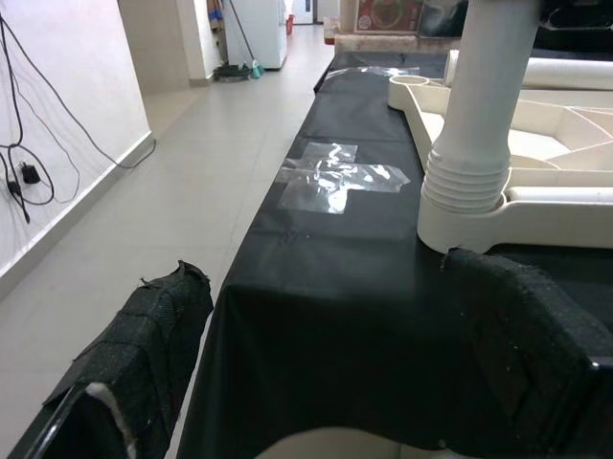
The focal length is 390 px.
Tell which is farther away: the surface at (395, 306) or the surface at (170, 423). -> The surface at (395, 306)
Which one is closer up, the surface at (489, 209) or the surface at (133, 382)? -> The surface at (133, 382)
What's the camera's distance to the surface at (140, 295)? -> 8.1 centimetres
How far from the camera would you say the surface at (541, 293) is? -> 7.1 centimetres
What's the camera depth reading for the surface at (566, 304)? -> 6.8 centimetres
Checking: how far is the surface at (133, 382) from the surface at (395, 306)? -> 18.2 centimetres
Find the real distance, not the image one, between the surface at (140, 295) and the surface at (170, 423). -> 2.6 centimetres
